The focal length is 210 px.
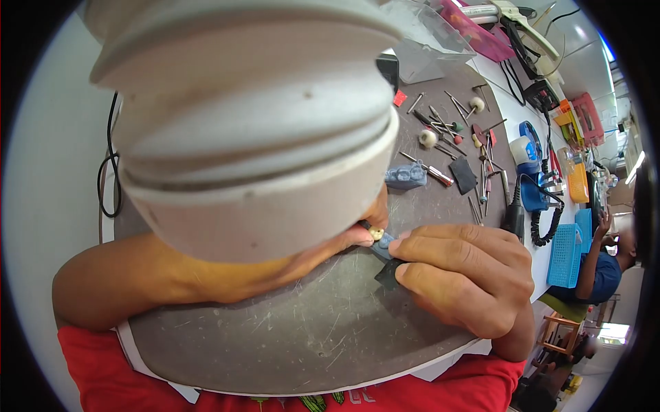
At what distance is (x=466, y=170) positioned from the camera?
18.6 centimetres

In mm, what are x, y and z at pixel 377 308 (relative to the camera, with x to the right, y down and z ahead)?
(42, 79, 162)

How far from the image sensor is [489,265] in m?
0.084

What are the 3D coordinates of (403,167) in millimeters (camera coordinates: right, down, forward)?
(58, -36, 151)

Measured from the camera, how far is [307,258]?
0.117m

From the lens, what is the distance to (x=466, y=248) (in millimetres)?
91

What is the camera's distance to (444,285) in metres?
0.085

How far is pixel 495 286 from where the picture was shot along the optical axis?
8.1cm

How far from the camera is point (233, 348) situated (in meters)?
0.137

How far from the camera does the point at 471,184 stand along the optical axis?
18.6cm

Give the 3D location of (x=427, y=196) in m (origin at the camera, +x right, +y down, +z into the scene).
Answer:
(0.091, -0.017, 0.177)

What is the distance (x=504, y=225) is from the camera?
0.612 ft
